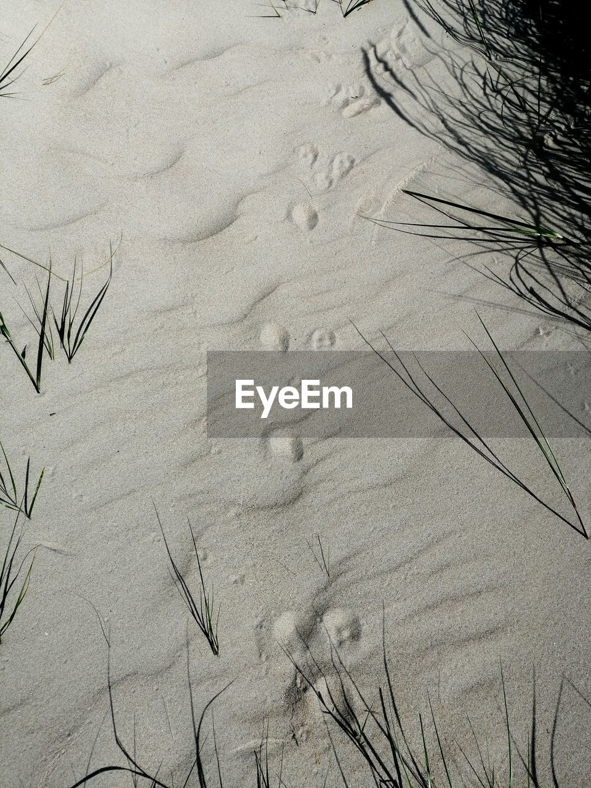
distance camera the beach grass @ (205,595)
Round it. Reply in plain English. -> The beach grass @ (205,595) sits about 0.98 metres away.
